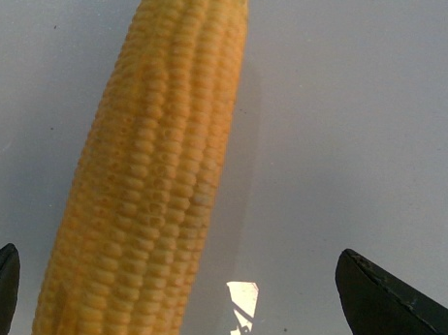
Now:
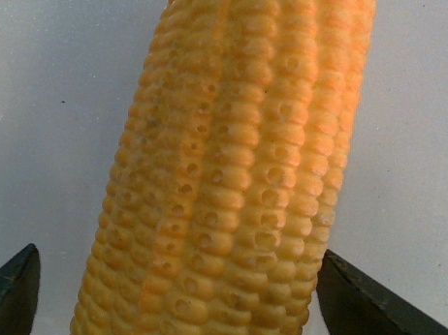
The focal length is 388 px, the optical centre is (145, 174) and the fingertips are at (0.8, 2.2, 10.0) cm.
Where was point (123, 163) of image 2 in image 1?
[81, 164]
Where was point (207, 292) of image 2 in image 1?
[121, 239]
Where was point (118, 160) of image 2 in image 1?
[79, 163]
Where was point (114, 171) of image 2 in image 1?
[76, 170]
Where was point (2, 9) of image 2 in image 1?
[14, 59]
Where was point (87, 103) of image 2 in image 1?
[68, 127]
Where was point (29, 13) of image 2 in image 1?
[33, 63]
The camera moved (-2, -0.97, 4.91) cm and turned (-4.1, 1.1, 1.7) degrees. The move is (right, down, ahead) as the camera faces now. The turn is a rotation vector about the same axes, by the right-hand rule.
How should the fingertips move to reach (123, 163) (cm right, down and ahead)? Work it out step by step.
Same point in image 1: (81, 164)
Lens distortion: small
With the camera's turn undone = (81, 164) rotated by (4.1, -1.1, -1.7) degrees = (72, 138)
Parallax in x = 72 - 123 = -51 px
Pixels from centre = 72 - 145 = -73 px
Depth = (focal length * move right - pixels from centre * move ahead) / parallax = (388 * (-2) - (-73) * 4.91) / (-51) = (-776 - (-358.43)) / (-51) = -417.57 / (-51) = 8.2 cm
Right of the camera = (x - centre x) * depth / focal length = (123 - 145) * 8.2 / 388 = -0.5 cm
Down from the camera = (y - centre y) * depth / focal length = (163 - 174) * 8.2 / 388 = -0.2 cm
Offset = (right, down, depth) - fingertips = (-0.5, -0.2, 8.2) - (0.8, 2.2, 10.0) = (-1.3, -2.4, -1.8) cm
Would the fingertips close on that exact spot? no
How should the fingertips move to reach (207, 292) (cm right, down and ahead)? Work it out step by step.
Same point in image 1: (121, 239)
Lens distortion: small
With the camera's turn undone = (121, 239) rotated by (4.1, -1.1, -1.7) degrees = (115, 212)
Parallax in x = 115 - 207 = -92 px
Pixels from centre = 115 - 145 = -30 px
Depth = (focal length * move right - pixels from centre * move ahead) / parallax = (388 * (-2) - (-30) * 4.91) / (-92) = (-776 - (-147.3)) / (-92) = -628.7 / (-92) = 6.8 cm
Right of the camera = (x - centre x) * depth / focal length = (207 - 145) * 6.8 / 388 = 1.1 cm
Down from the camera = (y - centre y) * depth / focal length = (292 - 174) * 6.8 / 388 = 2.1 cm
Offset = (right, down, depth) - fingertips = (1.1, 2.1, 6.8) - (0.8, 2.2, 10.0) = (0.3, -0.1, -3.2) cm
Would the fingertips close on that exact spot? maybe
